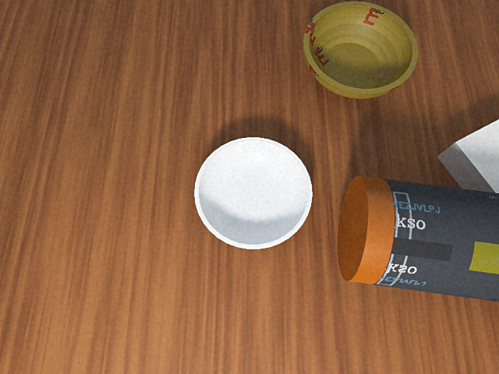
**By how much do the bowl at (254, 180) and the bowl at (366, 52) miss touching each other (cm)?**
6.3

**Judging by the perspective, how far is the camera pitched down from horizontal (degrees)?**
71

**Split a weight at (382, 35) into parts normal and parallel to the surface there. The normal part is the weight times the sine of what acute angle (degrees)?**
38

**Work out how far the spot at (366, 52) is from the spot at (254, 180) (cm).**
16.2

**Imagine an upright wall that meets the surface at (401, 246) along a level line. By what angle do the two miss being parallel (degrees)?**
64

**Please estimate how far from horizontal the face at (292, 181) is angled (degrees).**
44

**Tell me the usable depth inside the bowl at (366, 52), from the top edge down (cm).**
2.6

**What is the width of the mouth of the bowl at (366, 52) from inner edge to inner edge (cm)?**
8.5

